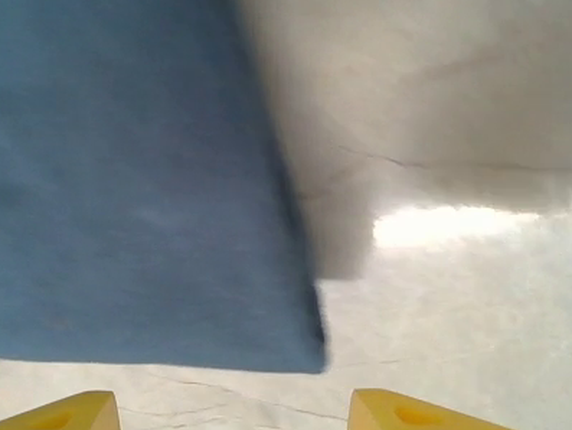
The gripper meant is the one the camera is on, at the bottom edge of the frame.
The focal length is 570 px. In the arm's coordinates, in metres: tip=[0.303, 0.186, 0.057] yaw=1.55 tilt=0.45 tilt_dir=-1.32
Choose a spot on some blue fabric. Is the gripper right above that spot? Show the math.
Blue fabric: at (25, 163)
Spot straight below the gripper: (308, 271)
Error right in the image ≈ -0.070 m
Error up in the image ≈ 0.015 m
Image right, in the arm's axes = (cos(yaw), sin(yaw)) = (cos(1.55), sin(1.55)) = (0.021, 1.000)
Image up, in the arm's axes = (-sin(yaw), cos(yaw)) = (-1.000, 0.021)
Move = error right × image right + error up × image up = -0.070 × (0.021, 1.000) + 0.015 × (-1.000, 0.021) = (-0.016, -0.070) m
Goal = tip + move = (0.303, 0.186) + (-0.016, -0.070) = (0.287, 0.116) m
Length of the move = √((-0.016)² + (-0.070)²) = 0.072 m
Lined up (within 0.02 m)? 0.072 ≥ 0.02, so no
